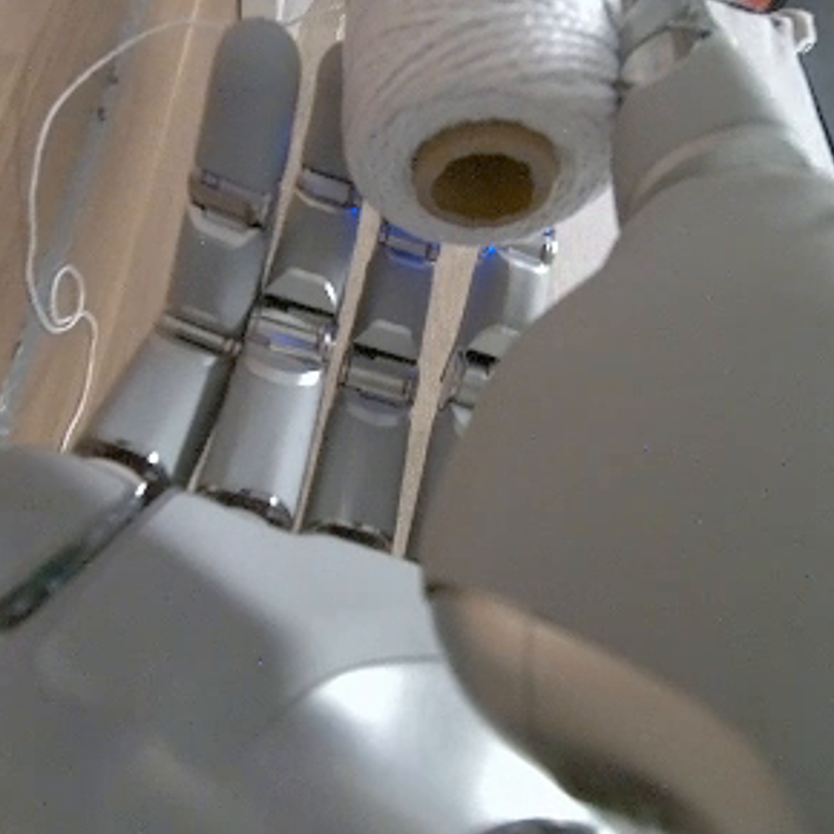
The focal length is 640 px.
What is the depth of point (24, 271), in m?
0.284
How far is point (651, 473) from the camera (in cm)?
5.3
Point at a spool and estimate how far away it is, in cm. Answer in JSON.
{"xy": [475, 4], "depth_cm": 9.4}
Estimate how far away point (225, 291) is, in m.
0.107
